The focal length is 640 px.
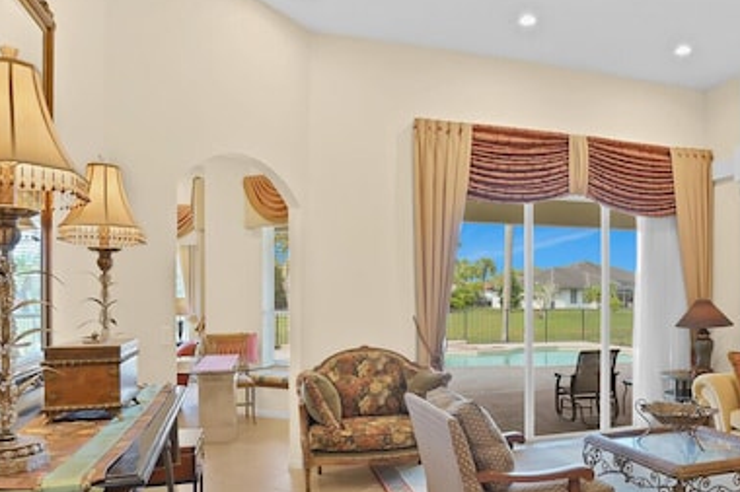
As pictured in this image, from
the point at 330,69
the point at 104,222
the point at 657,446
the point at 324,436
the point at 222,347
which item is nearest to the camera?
the point at 104,222

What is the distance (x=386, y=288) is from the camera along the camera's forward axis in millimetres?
5510

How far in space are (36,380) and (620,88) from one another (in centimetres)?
566

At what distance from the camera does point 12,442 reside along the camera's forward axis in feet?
5.61

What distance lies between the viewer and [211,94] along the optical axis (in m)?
4.73

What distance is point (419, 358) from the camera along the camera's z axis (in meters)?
5.50

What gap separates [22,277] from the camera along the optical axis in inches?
105

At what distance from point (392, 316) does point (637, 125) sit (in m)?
3.23

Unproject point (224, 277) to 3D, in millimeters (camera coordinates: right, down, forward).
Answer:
(-1757, 385, 8152)

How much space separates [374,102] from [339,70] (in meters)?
0.39

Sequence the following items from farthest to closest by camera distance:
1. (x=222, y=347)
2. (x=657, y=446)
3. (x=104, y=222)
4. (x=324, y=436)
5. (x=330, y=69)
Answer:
(x=222, y=347) → (x=330, y=69) → (x=324, y=436) → (x=657, y=446) → (x=104, y=222)

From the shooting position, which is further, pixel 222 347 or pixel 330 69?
pixel 222 347

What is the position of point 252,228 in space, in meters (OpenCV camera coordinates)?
(-1.43, -0.22, 8.15)

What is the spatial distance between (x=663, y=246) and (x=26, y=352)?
19.1ft

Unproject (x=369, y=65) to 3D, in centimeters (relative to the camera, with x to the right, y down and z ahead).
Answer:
(1, -157, 557)

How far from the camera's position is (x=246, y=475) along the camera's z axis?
5.11 meters

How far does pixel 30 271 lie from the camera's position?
2753mm

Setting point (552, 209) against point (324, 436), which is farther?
point (552, 209)

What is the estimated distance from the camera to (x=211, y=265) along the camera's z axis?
8.14m

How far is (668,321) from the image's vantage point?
6410mm

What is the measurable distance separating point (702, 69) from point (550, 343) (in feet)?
10.1

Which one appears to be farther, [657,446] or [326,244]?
[326,244]

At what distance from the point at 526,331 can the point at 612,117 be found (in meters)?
2.33
